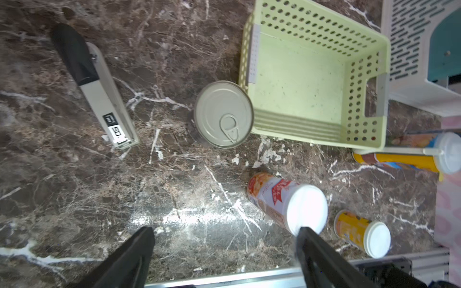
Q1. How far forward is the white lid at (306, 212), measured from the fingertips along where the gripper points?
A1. 0.084 m.

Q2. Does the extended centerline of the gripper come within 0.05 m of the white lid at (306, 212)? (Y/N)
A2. N.

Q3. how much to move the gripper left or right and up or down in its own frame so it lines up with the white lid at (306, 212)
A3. Right: 0.104 m, down: 0.078 m.

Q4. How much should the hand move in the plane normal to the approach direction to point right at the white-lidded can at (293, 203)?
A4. Right: 0.086 m, down: 0.066 m.

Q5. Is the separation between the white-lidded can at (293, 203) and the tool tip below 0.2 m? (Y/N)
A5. Y.

